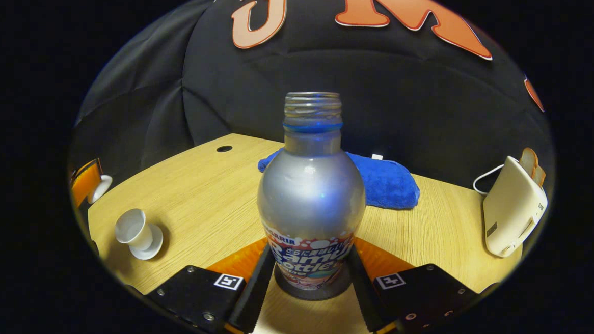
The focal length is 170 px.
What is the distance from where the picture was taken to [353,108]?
0.931ft

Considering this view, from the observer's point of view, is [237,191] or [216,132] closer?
[237,191]

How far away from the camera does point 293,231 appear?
2.81 inches

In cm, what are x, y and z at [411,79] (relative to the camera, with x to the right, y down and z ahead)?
(18.8, -17.1, 18.5)

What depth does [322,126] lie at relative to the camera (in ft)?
0.22

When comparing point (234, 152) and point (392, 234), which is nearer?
point (392, 234)

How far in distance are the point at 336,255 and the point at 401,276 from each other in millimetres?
44

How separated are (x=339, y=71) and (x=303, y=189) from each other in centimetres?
29.0

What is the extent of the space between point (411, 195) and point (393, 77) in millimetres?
223

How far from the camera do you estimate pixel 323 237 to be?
71mm

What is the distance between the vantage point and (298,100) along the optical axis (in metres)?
0.07

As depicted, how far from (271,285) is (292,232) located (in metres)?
0.11

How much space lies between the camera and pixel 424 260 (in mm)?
116

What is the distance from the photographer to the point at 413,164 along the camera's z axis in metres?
0.28

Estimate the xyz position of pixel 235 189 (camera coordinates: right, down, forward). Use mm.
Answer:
(-107, 43, 265)

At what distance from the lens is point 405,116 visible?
0.23 metres

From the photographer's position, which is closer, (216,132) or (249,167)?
(249,167)

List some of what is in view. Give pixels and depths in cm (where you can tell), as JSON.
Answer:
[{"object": "blue cloth", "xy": [388, 184], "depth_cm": 22.5}, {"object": "upright bottle", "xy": [311, 195], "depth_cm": 6.9}, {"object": "uncovered teacup", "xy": [133, 225]}, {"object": "coaster", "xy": [312, 295]}]
